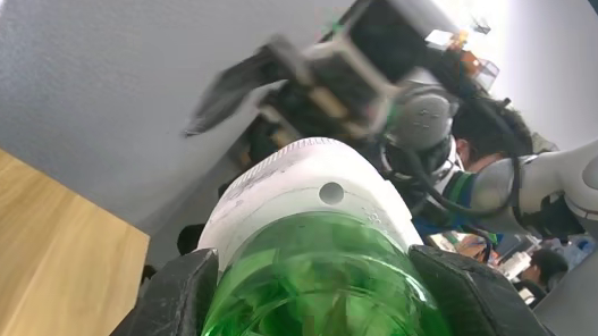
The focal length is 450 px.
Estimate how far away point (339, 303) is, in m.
0.075
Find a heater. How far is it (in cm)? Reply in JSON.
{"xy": [306, 186], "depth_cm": 10.9}
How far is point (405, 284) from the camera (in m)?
0.075
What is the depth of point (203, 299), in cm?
8.3
